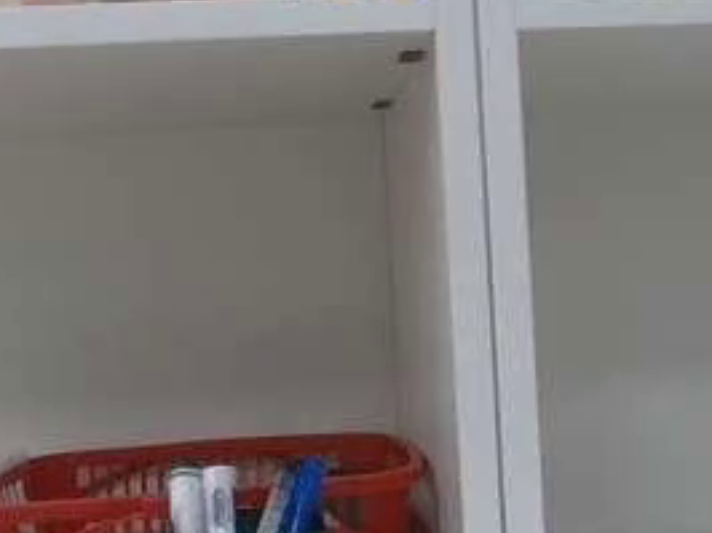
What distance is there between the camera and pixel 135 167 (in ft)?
2.312

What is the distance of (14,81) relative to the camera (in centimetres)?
53.5

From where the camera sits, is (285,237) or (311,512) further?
(285,237)

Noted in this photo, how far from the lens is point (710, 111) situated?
74.4 centimetres

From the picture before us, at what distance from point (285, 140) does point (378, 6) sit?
24.3 cm

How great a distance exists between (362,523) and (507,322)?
5.52 inches

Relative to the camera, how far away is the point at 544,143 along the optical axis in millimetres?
733

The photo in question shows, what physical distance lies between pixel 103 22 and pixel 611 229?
403 millimetres

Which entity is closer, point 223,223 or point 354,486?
point 354,486

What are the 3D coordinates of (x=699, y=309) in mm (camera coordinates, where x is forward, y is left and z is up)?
(741, -244, -31)

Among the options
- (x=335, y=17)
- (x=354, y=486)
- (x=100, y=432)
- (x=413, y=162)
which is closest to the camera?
(x=335, y=17)

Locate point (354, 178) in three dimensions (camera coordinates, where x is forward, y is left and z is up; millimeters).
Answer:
(717, 1, 59)

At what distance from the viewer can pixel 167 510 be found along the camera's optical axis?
0.512 meters

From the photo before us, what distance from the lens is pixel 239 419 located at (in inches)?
27.83

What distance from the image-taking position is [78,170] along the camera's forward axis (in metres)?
0.702

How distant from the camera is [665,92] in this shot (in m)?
0.674

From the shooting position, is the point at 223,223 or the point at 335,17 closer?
the point at 335,17

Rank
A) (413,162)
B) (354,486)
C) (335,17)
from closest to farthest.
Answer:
(335,17) → (354,486) → (413,162)

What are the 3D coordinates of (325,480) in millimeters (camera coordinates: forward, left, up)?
(505, 15, -104)

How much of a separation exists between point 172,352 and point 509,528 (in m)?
0.304

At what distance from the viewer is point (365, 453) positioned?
27.16 inches

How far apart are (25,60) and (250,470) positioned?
318mm

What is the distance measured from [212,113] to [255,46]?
0.169 metres
